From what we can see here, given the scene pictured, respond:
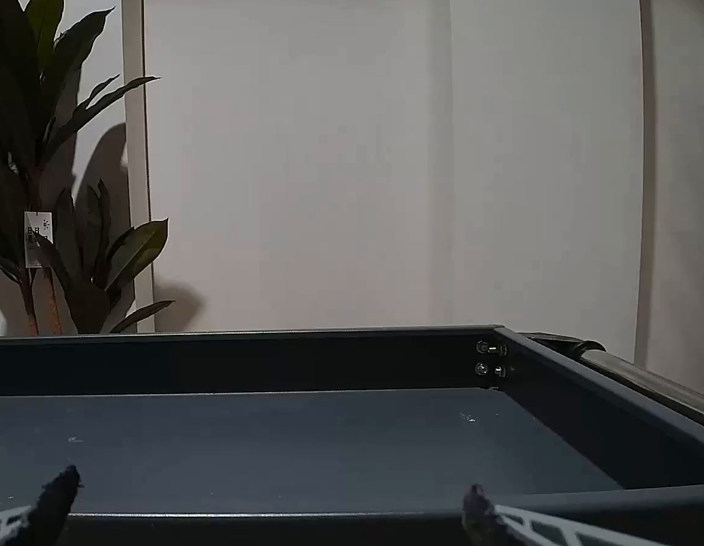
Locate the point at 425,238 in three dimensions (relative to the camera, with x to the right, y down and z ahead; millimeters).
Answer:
(209, -100, 1687)

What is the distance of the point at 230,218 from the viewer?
64.82 inches

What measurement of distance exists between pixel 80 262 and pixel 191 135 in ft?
1.62

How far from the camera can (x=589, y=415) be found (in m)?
0.36

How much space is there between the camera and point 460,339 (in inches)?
21.14

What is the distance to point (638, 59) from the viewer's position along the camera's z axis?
1.52 meters

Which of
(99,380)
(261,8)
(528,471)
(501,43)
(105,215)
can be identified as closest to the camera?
(528,471)

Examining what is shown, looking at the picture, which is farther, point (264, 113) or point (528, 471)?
point (264, 113)

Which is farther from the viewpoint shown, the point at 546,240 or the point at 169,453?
the point at 546,240

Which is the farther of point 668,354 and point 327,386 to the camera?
point 668,354

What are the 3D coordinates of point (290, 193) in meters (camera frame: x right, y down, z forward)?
(-0.163, -0.227, 1.654)

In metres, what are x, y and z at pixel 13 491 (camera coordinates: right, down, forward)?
(-0.197, 0.126, 0.310)

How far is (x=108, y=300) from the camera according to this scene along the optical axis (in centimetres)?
134.1

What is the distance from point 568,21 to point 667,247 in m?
0.71

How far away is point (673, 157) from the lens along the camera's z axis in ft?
5.74

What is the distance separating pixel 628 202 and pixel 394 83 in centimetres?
67.8

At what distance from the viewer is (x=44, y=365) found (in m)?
0.50

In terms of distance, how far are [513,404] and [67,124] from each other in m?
1.15

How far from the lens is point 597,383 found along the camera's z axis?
1.161 feet

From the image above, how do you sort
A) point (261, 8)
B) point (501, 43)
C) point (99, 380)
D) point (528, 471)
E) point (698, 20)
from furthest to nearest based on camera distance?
1. point (698, 20)
2. point (261, 8)
3. point (501, 43)
4. point (99, 380)
5. point (528, 471)

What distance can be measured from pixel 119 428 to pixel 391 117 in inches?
54.42

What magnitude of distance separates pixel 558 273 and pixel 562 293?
0.171 ft

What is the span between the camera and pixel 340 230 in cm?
167.0
